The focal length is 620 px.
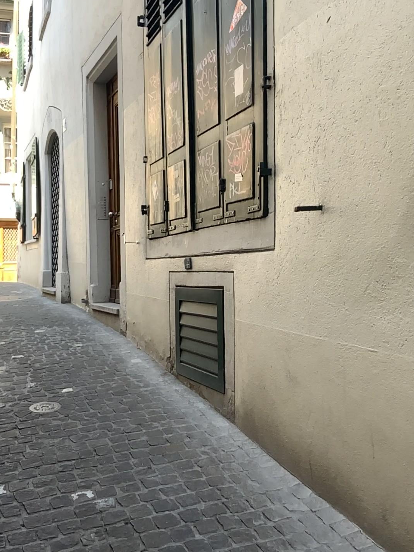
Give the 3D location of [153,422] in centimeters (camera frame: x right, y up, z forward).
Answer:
(-31, -84, 360)

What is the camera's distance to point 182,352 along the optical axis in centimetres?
430

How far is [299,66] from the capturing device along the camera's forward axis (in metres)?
2.77

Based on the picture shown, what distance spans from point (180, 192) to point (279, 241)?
1.43 meters

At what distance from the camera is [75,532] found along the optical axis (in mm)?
2438

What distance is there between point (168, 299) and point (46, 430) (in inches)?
57.8

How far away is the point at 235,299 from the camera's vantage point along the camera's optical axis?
139 inches

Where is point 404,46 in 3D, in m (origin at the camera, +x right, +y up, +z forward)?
(0.67, 0.78, 2.13)

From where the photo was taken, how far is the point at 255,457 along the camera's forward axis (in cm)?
313

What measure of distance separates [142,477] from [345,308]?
1.24 m

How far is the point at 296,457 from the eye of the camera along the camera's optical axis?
293 centimetres

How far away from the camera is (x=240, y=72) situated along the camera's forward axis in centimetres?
335

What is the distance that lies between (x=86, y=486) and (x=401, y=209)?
5.93ft

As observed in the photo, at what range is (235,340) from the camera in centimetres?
354

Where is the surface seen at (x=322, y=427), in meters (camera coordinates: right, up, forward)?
(0.50, -0.65, 2.71)

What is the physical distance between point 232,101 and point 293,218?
3.14 feet

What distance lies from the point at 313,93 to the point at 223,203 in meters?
1.09

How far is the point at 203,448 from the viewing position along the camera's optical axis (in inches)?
127
